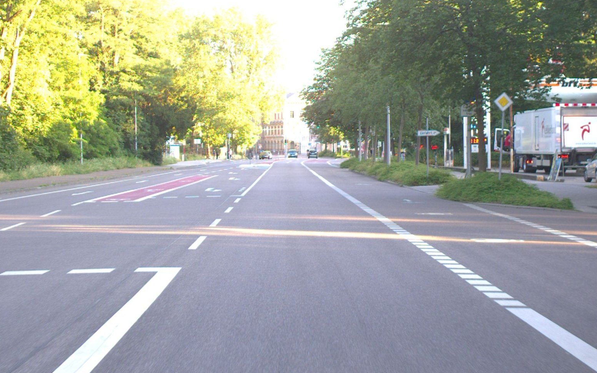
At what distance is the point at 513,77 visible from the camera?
4355 centimetres

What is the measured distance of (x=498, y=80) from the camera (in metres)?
39.2

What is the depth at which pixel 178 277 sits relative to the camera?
611 inches

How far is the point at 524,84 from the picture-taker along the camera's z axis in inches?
1511

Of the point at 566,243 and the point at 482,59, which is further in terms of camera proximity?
the point at 482,59

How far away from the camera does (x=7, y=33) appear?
77885 mm

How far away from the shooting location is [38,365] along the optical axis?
9.37m

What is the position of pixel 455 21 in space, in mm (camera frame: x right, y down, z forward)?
(4777, -4970, 40106)

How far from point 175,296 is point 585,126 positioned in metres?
59.0

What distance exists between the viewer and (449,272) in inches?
650

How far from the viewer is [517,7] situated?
38529mm

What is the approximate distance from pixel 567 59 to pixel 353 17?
6.87 m

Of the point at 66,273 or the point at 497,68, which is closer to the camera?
the point at 66,273

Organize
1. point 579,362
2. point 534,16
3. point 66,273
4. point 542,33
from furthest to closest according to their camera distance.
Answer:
point 542,33, point 534,16, point 66,273, point 579,362

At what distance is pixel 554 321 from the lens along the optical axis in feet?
39.1

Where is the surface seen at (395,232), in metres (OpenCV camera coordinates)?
(1.78, 0.84, 24.18)

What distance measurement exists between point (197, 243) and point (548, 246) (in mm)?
5564

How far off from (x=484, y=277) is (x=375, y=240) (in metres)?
6.07

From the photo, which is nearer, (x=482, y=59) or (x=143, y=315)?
(x=143, y=315)

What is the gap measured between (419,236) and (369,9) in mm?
19605

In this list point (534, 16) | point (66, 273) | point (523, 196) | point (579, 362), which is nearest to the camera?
point (579, 362)

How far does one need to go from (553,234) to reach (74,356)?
15722 millimetres

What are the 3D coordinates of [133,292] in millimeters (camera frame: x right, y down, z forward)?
(-1746, 1106, 13974)
